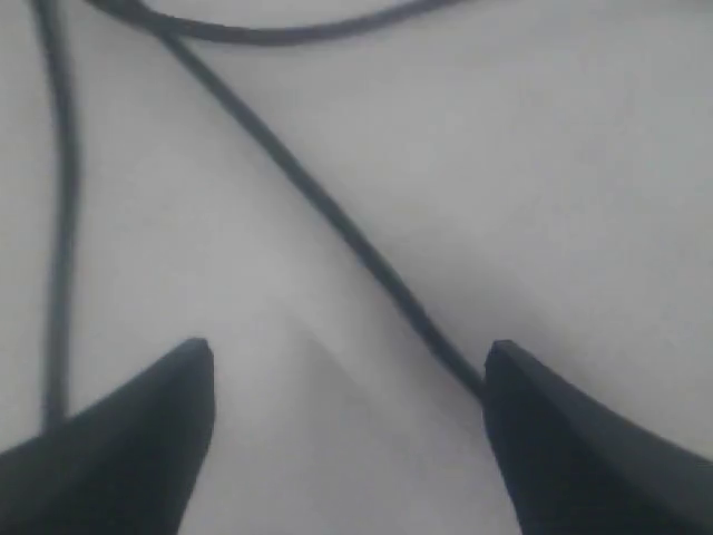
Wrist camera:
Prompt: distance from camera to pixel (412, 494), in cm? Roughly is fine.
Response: 18cm

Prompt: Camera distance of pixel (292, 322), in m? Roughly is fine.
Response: 0.19m

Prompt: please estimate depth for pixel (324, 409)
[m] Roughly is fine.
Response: 0.19m

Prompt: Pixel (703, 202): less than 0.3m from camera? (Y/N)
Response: Y

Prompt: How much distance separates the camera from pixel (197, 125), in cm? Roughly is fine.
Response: 21cm

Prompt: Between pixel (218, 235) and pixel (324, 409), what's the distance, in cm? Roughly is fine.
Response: 7cm

